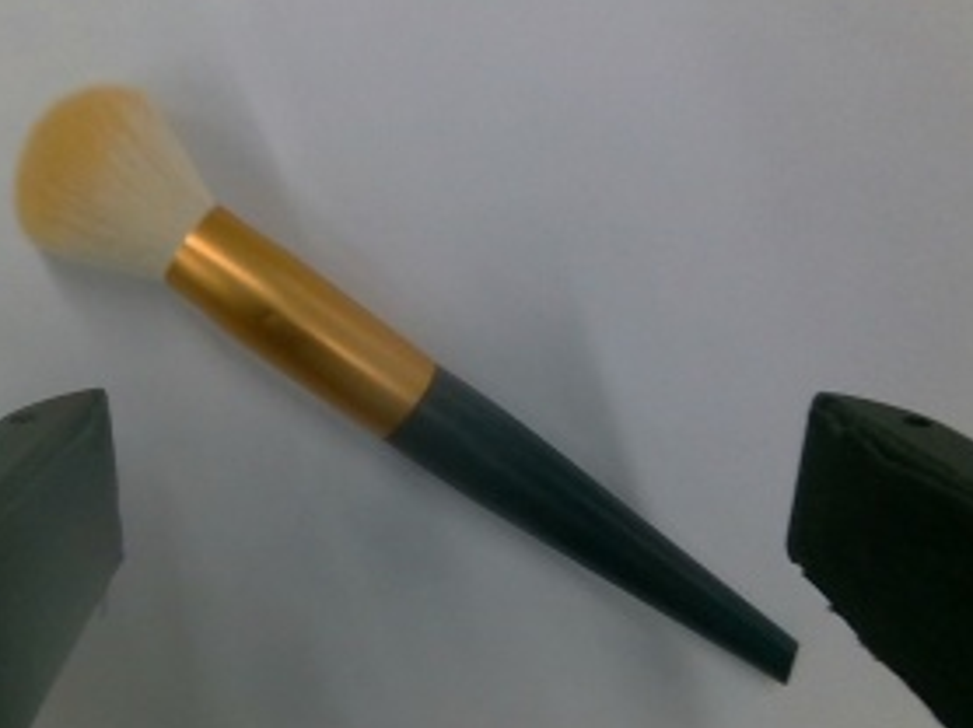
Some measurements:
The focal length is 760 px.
Operator: Does the gold ferrule @ <285, 313> fit in 3 centimetres of space side to side?
Robot: yes
Operator: The length of the gold ferrule @ <285, 313> is what? Measure in centimeters. Spell it out.
Robot: five centimetres
